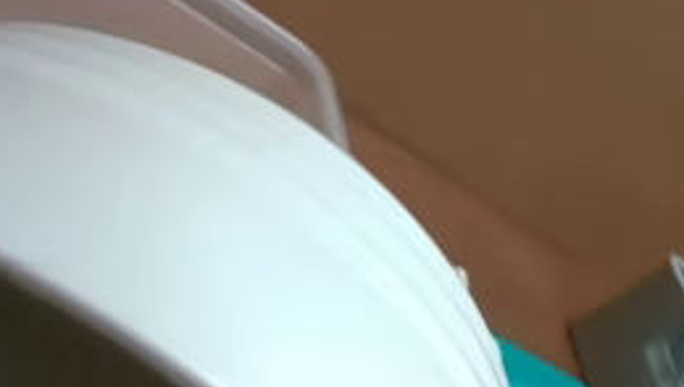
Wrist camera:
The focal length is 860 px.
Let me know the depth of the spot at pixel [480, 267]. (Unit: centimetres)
63.4 centimetres

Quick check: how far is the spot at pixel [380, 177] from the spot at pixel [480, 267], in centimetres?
10.0 centimetres

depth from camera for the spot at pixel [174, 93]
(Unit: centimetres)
8.9 centimetres

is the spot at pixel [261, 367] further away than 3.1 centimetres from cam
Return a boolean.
true

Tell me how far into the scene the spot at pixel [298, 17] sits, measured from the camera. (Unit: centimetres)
62.0 centimetres

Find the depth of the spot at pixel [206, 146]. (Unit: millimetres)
82 millimetres

